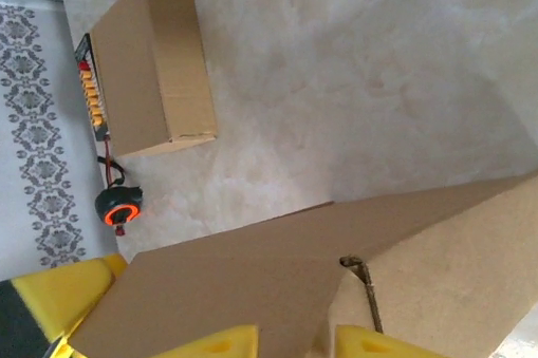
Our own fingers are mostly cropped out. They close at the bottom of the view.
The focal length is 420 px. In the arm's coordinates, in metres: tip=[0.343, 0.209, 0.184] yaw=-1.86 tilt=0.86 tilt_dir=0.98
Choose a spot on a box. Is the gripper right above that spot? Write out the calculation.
Box: at (464, 247)
Spot straight below the gripper: (315, 336)
Offset right in the image ~ 0.002 m
Offset up in the image ~ 0.005 m
Image right, in the arm's axes = (cos(yaw), sin(yaw)) = (cos(-1.86), sin(-1.86)) = (-0.285, -0.958)
Image up, in the arm's axes = (-sin(yaw), cos(yaw)) = (0.958, -0.285)
Move = offset right * image right + offset up * image up = 0.002 * (-0.285, -0.958) + 0.005 * (0.958, -0.285) = (0.004, -0.003) m
Target = tip + move = (0.343, 0.209) + (0.004, -0.003) = (0.347, 0.206) m
Length of the move = sqrt(0.004**2 + (-0.003)**2) = 0.005 m
Lined up (within 0.02 m)? 0.005 < 0.02, so yes
